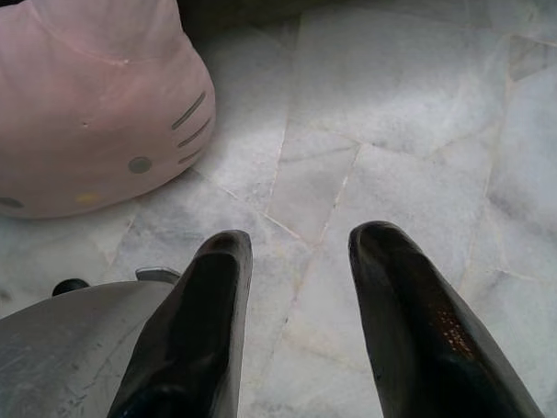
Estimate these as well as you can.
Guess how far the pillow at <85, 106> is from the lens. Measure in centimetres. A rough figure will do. 39 centimeters.
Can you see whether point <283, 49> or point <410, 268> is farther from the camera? Point <283, 49>.
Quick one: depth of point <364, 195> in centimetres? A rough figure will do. 65 centimeters.
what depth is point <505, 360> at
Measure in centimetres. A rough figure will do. 6 centimeters.
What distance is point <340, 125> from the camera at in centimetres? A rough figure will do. 66 centimeters.
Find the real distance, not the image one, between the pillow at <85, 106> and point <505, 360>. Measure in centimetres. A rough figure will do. 44 centimeters.
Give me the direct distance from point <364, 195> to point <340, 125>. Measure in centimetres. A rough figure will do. 13 centimeters.
